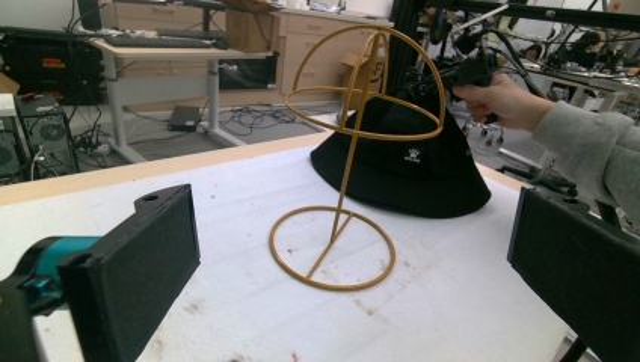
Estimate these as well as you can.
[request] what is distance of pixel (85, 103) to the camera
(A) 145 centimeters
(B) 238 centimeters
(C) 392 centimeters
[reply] (B) 238 centimeters
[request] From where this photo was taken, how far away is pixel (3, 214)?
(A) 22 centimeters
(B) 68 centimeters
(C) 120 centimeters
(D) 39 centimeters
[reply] (D) 39 centimeters
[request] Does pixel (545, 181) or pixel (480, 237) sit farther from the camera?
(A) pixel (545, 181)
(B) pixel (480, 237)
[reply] (A) pixel (545, 181)
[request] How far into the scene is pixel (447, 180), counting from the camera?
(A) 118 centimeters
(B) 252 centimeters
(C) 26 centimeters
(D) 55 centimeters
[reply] (D) 55 centimeters
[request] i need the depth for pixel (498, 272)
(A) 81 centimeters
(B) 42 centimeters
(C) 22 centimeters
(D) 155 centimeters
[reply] (B) 42 centimeters
